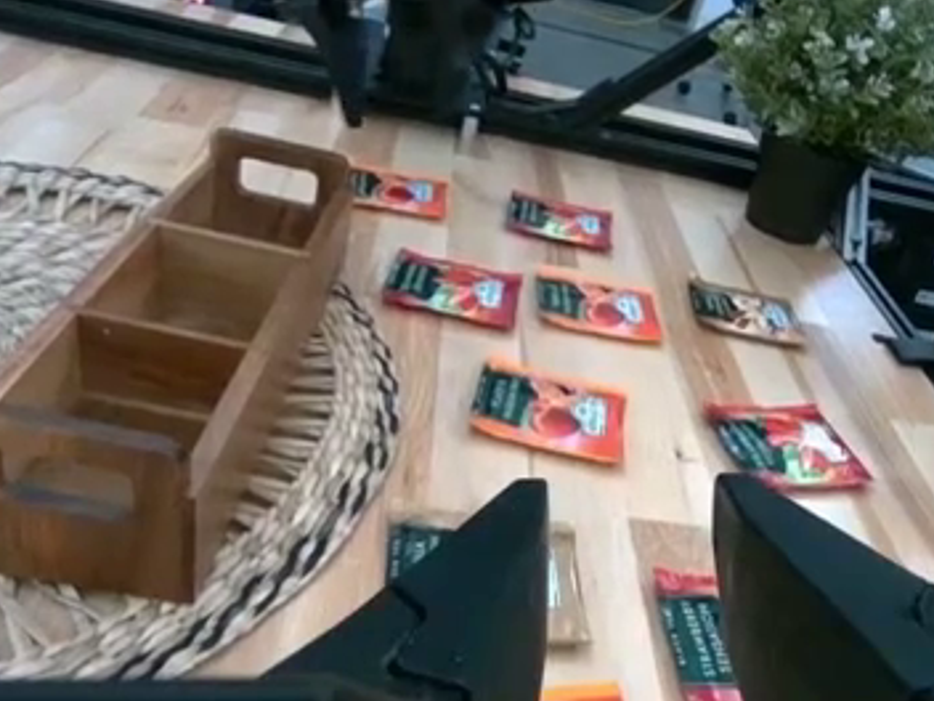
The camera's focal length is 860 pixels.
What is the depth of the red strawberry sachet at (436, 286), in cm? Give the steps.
Real size ≈ 7.5 cm
Endpoints: (387, 275), (517, 304)
Size in pixels = √((517 − 387)² + (304 − 275)²) = 133 px
Depth = focal length × real size ÷ size in pixels = 860 × 7.5 ÷ 133 = 48.5 cm
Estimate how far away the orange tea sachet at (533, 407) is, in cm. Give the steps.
Real size ≈ 7.4 cm
Endpoints: (475, 392), (621, 431)
Size in pixels = √((621 − 475)² + (431 − 392)²) = 151 px
Depth = focal length × real size ÷ size in pixels = 860 × 7.4 ÷ 151 = 42.1 cm
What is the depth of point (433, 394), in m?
0.416
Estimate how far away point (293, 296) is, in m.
0.354
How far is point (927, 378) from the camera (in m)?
0.562
